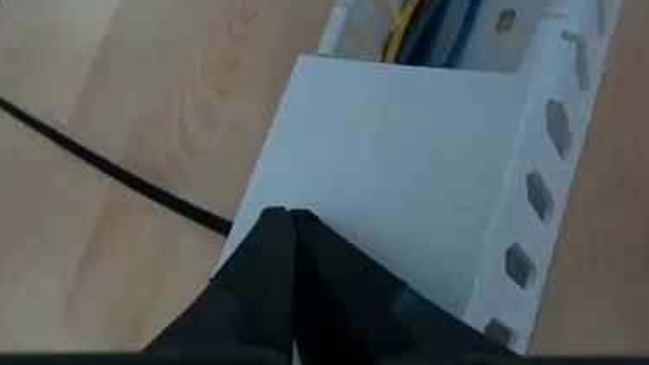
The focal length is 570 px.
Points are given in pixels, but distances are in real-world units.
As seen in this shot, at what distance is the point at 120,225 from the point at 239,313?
0.483 ft

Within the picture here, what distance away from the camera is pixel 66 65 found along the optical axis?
0.241m

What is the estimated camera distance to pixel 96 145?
0.714 ft

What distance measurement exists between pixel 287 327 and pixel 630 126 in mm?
108

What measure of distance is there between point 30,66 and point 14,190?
6.3 centimetres

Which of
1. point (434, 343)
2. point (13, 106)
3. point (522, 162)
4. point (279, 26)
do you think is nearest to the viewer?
point (434, 343)

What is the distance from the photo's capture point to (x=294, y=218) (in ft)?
0.338

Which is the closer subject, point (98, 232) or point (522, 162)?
point (522, 162)

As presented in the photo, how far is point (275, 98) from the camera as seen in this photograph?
183 mm

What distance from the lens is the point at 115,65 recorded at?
0.225 meters

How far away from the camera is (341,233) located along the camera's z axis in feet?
0.323

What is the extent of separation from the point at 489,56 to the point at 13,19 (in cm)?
25.9

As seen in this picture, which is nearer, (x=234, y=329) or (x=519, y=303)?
(x=234, y=329)

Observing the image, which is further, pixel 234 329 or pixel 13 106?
pixel 13 106

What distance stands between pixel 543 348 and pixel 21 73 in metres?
0.247

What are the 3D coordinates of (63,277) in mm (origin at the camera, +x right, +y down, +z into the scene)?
(-100, 37, 207)

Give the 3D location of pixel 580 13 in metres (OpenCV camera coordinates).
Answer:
(0.044, -0.030, 0.103)

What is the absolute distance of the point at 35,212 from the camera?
22.4 cm

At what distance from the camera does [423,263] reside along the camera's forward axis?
3.62 inches

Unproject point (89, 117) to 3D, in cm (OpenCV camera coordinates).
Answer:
(-9.8, -2.7, 22.4)

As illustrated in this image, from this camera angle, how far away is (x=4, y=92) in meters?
0.258

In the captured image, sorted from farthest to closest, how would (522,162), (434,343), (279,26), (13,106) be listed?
1. (13,106)
2. (279,26)
3. (522,162)
4. (434,343)

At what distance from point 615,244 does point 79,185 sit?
0.595 ft
